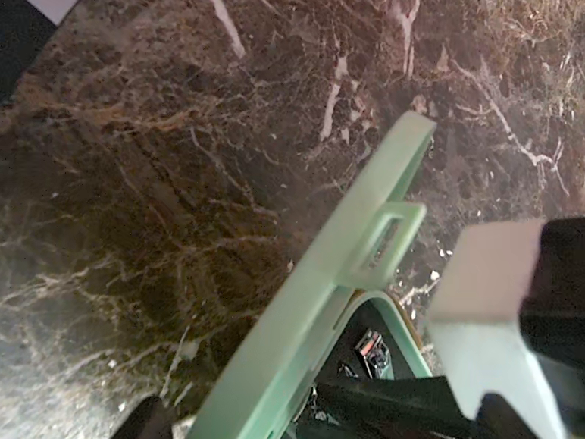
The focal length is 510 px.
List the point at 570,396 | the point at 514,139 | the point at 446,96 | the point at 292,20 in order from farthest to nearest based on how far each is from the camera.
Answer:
the point at 514,139 > the point at 446,96 > the point at 292,20 > the point at 570,396

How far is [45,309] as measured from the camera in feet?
0.508

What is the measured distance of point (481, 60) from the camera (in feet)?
1.045

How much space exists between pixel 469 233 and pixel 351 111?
13.4cm

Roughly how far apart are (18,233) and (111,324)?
0.040 m

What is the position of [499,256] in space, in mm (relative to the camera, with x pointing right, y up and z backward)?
(42, -6, -102)

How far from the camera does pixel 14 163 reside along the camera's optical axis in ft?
0.470

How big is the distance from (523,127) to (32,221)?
33.9cm

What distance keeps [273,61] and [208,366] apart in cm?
11.0

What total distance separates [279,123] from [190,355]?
0.087 meters

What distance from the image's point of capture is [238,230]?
198 millimetres

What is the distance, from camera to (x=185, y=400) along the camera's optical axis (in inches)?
7.58

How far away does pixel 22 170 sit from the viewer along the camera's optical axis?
0.145 m

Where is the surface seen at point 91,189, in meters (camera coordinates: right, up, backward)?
(-0.060, 0.010, -0.158)

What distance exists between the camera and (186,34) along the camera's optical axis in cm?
17.2

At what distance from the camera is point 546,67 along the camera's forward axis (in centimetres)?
39.5

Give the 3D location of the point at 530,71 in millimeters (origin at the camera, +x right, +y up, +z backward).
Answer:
(184, 108, -372)

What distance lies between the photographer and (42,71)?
14.3 centimetres

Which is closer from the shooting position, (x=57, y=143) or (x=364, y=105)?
(x=57, y=143)

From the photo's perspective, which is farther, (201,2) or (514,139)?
(514,139)

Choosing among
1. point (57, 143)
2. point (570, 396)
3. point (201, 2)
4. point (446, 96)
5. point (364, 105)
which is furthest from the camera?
point (446, 96)

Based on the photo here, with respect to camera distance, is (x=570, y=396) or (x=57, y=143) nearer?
(x=570, y=396)
